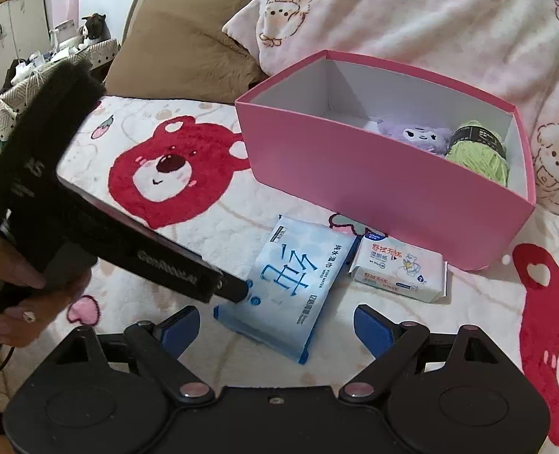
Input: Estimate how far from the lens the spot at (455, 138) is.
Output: 0.273 metres
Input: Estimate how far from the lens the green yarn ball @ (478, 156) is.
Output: 0.232 metres
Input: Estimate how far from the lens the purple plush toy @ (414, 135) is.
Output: 0.306 metres
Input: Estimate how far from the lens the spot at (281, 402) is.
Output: 0.051 metres
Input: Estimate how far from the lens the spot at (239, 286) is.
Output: 0.198 metres
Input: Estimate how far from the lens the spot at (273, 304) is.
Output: 0.203 metres
